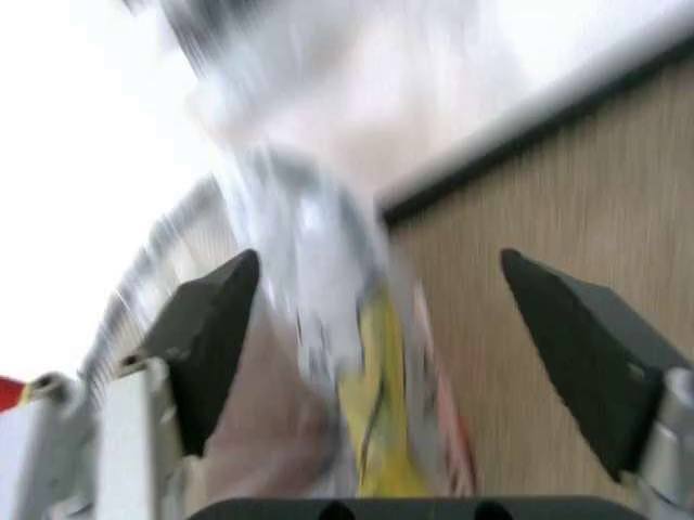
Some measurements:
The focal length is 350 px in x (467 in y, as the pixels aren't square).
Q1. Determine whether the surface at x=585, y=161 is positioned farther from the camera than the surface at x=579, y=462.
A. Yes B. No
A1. A

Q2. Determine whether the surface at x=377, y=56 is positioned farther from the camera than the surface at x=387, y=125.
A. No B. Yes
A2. A

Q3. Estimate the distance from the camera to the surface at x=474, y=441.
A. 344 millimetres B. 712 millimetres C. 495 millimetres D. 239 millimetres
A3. A

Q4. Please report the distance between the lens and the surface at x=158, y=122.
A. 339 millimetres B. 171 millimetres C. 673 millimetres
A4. A

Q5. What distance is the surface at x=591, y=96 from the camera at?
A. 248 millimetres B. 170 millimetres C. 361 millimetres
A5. C

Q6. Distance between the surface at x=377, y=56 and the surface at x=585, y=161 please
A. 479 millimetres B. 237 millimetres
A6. B

